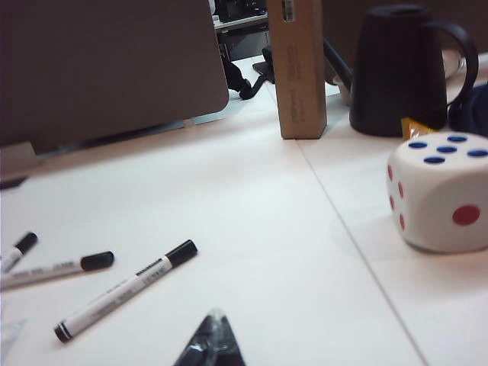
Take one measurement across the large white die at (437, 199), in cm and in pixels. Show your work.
Real span ≈ 10.8 cm
Opposite edges: (437, 133), (437, 251)
Span in pixels = 251 - 133 = 118 px
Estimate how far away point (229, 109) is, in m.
0.85
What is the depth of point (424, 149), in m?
0.30
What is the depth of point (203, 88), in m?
0.73
